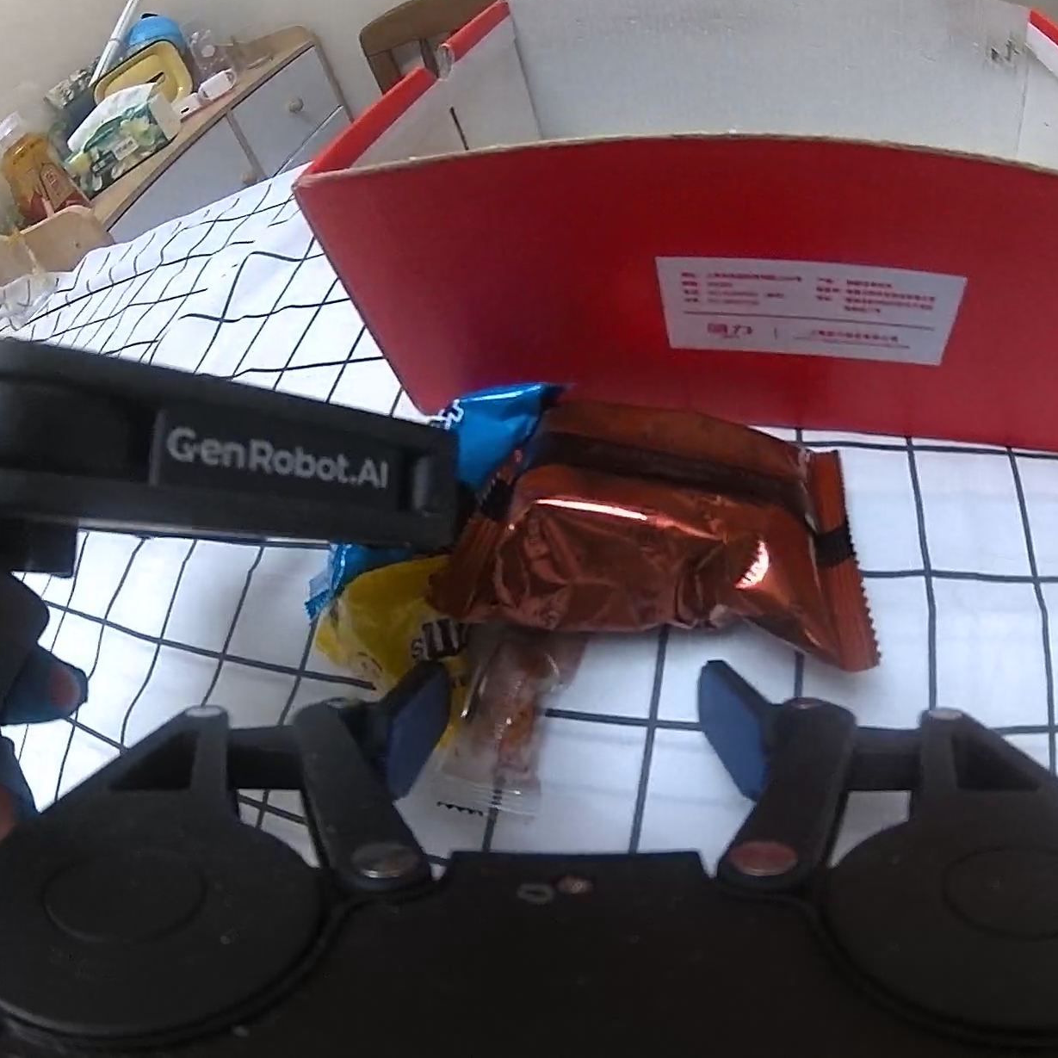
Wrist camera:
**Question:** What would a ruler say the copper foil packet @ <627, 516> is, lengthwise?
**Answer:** 94 millimeters

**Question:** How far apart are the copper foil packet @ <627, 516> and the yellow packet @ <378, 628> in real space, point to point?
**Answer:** 67 millimeters

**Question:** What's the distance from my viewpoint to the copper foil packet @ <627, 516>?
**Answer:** 139 millimeters

